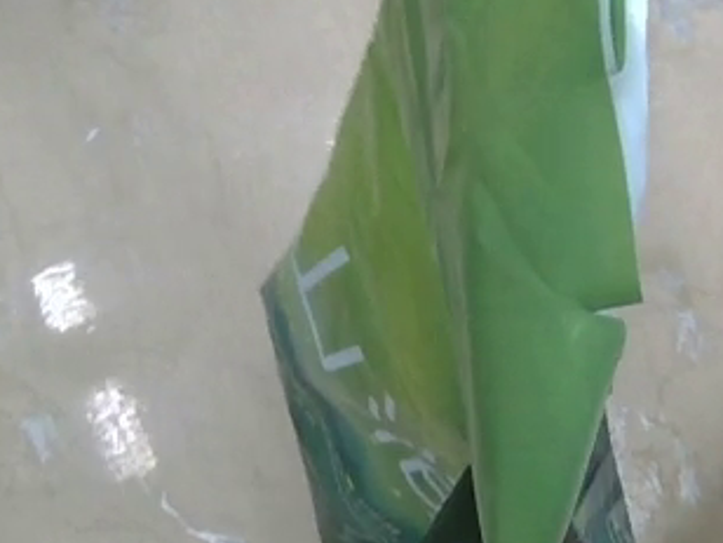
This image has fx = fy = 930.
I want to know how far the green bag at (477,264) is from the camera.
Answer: 91 mm.
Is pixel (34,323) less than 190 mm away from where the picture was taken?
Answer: no
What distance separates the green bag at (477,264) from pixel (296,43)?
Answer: Close to 379 mm.
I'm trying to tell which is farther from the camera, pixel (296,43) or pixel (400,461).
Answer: Probably pixel (296,43).
